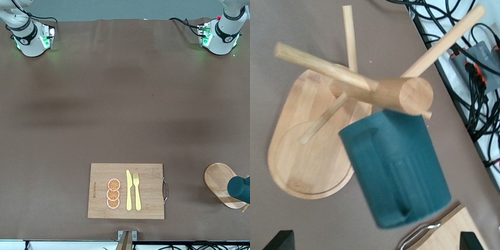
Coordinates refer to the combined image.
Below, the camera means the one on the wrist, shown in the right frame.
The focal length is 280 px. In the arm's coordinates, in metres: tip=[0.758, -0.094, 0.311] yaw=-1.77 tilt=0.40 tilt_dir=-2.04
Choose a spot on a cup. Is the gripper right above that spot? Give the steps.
Cup: pixel (396, 175)
Going straight down, the gripper lands at: (315, 148)
Error right in the image ≈ 0.035 m
Error up in the image ≈ 0.024 m (as if seen from straight overhead; perspective puts the point's pixel below the landing spot)
Image right, in the arm's axes = (cos(yaw), sin(yaw)) = (cos(-1.77), sin(-1.77)) = (-0.198, -0.980)
Image up, in the arm's axes = (-sin(yaw), cos(yaw)) = (0.980, -0.198)
Move = error right * image right + error up * image up = 0.035 * (-0.198, -0.980) + 0.024 * (0.980, -0.198) = (0.017, -0.039) m
Target = tip + move = (0.758, -0.094) + (0.017, -0.039) = (0.775, -0.133) m
Length of the move = sqrt(0.017^2 + (-0.039)^2) = 0.043 m
Lined up (within 0.02 m)? 0.043 >= 0.02, so no
